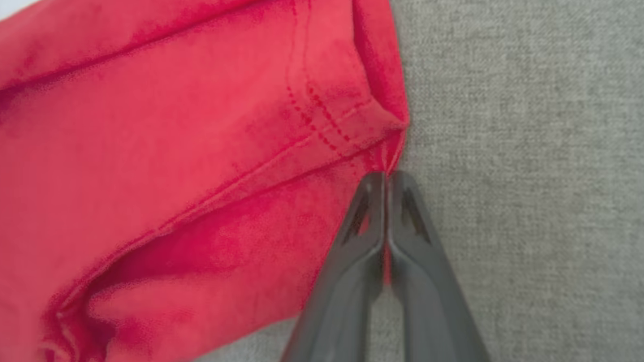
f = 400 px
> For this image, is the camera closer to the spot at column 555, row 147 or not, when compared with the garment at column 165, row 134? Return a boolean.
True
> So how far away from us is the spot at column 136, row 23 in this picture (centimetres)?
I'd estimate 12.4 centimetres.
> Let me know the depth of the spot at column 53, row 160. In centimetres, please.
The spot at column 53, row 160 sits about 13.9 centimetres away.
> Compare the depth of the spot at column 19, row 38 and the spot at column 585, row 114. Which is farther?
The spot at column 19, row 38 is the more distant one.
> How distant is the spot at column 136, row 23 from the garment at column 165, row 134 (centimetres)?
Looks like 3.4 centimetres.
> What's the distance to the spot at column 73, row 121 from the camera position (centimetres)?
13.8 centimetres.
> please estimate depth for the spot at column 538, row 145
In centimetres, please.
Close to 8.9 centimetres.
